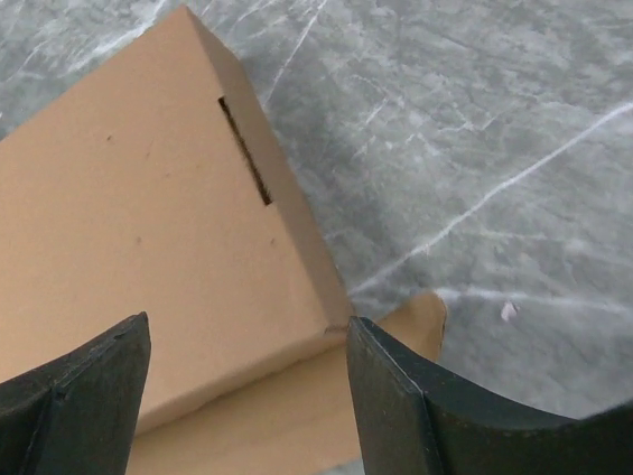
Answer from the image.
> how far the box @ (128, 212) from gripper fingers
1. 0.057 m 2. 0.122 m
2.
